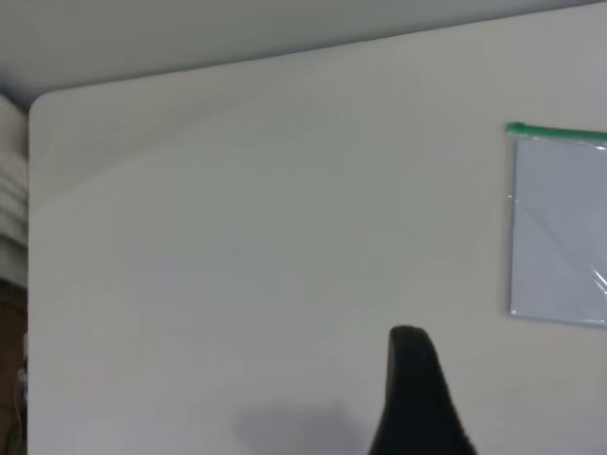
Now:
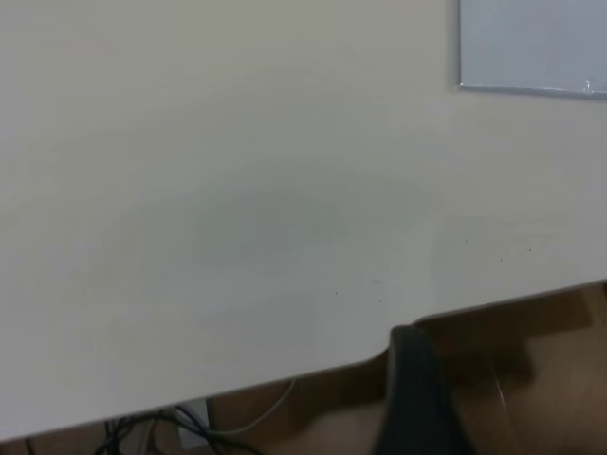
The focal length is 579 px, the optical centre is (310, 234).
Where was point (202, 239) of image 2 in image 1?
[288, 439]
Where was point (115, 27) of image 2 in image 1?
[220, 241]
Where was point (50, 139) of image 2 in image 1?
[169, 342]
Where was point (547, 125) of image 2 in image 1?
[582, 351]
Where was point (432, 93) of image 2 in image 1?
[483, 314]
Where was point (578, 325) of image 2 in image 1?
out of view
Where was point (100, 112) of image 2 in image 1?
[208, 318]
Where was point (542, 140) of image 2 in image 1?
[576, 365]
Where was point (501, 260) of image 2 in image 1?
out of view
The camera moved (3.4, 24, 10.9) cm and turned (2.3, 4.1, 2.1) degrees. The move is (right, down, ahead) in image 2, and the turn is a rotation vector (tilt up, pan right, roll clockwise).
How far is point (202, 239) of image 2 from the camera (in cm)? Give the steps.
Same point in image 1: (288, 439)
Lens distortion: small
Without the rotation = (288, 439) rotated by (-2.3, -4.1, -2.1) degrees = (254, 468)
Disparity in y = 468 − 239 = 229 px
Pixels from centre = 468 − 234 = 234 px
Depth = (focal length × move down − pixels from centre × move ahead) ÷ disparity = (579 × 24 − 234 × 10.9) ÷ 229 = (13896 − 2550.6) ÷ 229 = 11345.4 ÷ 229 = 49.5 cm
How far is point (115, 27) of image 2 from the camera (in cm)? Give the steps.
Same point in image 1: (220, 241)
Lens distortion: small
Without the rotation = (220, 241) rotated by (-2.3, -4.1, -2.1) degrees = (178, 269)
Disparity in y = 269 − 27 = 242 px
Pixels from centre = 269 − 234 = 35 px
Depth = (focal length × move down − pixels from centre × move ahead) ÷ disparity = (579 × 24 − 35 × 10.9) ÷ 242 = (13896 − 381.5) ÷ 242 = 13514.5 ÷ 242 = 55.8 cm
